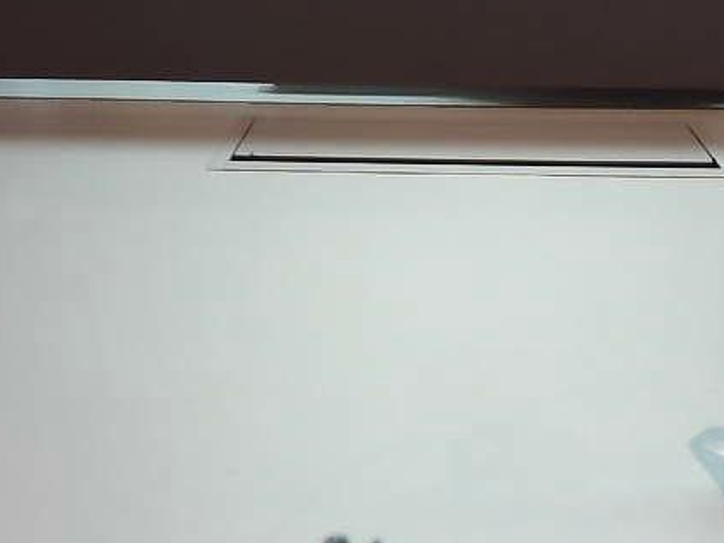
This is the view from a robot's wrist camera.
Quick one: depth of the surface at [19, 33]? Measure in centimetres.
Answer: 69.7 cm
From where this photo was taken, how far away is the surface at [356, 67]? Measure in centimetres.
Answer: 68.1 cm
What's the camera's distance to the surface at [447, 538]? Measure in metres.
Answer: 0.290 m
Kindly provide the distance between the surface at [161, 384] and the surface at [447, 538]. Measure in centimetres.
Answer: 16.2 cm
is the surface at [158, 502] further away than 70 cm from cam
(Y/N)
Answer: N
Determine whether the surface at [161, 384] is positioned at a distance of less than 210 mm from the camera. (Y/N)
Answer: N
